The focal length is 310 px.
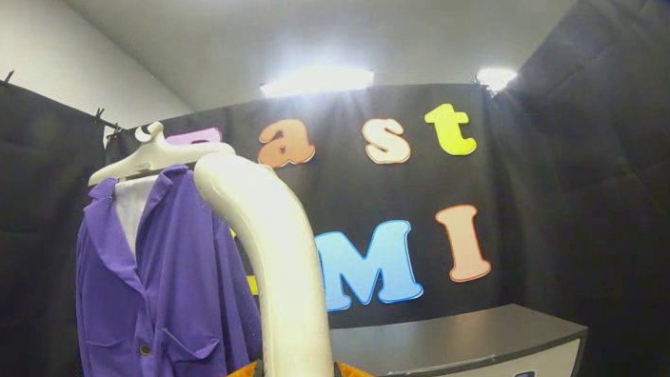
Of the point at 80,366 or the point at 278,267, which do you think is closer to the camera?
the point at 278,267

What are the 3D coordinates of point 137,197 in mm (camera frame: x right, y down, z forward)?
(-388, 9, 531)

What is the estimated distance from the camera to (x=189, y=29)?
2.177 meters

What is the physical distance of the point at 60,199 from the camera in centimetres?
89.3

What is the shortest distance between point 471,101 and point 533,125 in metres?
0.406

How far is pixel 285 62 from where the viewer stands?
116.85 inches

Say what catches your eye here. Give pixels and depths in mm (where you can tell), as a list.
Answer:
- garment steamer [287, 303]: 120 mm
- white hanger [154, 154]
- grey cabinet [469, 360]: 358 mm
- purple jacket [164, 293]: 434 mm

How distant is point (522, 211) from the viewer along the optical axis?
3.110 ft

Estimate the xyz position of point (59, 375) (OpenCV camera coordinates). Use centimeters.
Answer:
(-91.2, 68.3, 53.2)

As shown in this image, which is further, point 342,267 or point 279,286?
point 342,267

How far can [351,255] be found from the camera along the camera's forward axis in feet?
3.351

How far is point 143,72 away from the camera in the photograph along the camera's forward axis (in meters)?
2.504

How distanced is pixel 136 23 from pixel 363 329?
2896 millimetres

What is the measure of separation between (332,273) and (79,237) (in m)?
0.771

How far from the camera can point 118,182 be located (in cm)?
55.6

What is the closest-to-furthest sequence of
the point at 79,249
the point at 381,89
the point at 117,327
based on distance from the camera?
the point at 117,327 < the point at 79,249 < the point at 381,89

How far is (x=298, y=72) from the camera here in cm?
319.6

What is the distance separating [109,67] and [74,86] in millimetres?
579
